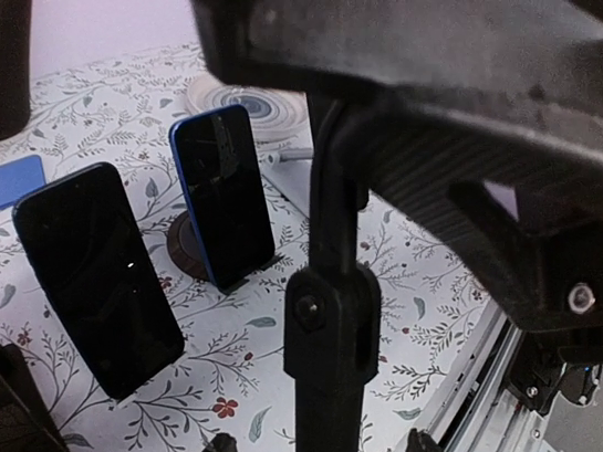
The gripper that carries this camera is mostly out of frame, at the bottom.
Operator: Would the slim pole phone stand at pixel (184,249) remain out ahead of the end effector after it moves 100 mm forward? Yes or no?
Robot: yes
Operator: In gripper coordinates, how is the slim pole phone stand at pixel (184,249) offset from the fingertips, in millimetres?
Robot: It's 127 mm left, 46 mm down and 240 mm forward in the gripper's frame.
